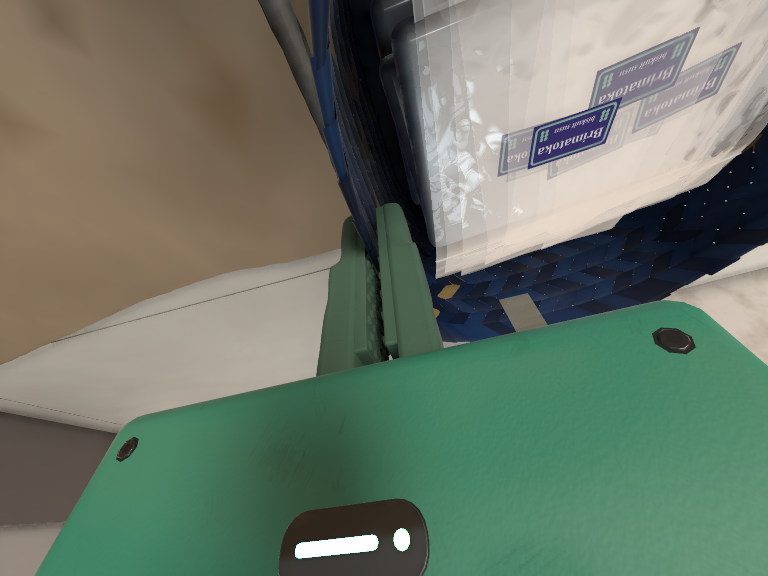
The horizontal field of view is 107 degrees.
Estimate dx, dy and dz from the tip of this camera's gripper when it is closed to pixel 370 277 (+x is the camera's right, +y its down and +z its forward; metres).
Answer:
(-0.001, 0.035, -0.045)

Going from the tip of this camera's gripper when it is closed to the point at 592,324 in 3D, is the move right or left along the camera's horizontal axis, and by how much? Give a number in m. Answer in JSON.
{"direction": "right", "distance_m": 0.036}

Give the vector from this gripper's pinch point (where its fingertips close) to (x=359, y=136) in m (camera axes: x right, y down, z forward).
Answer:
(-0.009, -0.037, 0.001)

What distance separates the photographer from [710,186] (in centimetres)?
18.5

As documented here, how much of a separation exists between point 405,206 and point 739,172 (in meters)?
0.206

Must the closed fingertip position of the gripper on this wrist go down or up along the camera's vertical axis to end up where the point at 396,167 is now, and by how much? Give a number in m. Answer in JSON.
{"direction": "up", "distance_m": 0.052}

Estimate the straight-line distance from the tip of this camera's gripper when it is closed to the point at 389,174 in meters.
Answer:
0.075

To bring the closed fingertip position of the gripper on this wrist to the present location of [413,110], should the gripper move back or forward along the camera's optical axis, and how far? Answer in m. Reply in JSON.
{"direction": "back", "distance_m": 0.033}

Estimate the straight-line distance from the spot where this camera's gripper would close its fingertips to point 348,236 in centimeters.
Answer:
3.8

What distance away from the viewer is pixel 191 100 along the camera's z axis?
18.5cm

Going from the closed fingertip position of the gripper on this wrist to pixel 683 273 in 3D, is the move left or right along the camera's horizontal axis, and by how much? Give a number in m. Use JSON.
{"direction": "right", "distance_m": 0.196}

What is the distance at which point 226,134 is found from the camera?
20.4 cm

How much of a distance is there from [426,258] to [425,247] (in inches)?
0.44

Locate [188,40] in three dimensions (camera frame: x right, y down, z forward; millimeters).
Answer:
(-112, -141, 162)

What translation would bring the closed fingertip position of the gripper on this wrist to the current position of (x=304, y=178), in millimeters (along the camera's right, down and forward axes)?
(-63, -53, 97)

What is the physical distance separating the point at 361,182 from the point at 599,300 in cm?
18.0

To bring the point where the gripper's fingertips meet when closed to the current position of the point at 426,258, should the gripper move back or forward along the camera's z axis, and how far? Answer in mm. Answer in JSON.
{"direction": "forward", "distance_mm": 81}

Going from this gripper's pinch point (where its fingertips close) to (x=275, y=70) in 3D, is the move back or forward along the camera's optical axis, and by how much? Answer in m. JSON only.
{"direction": "forward", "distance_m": 0.037}

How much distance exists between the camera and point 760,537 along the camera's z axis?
26 millimetres

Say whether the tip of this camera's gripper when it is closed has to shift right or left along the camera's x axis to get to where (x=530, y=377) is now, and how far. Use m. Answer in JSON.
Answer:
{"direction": "right", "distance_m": 0.025}
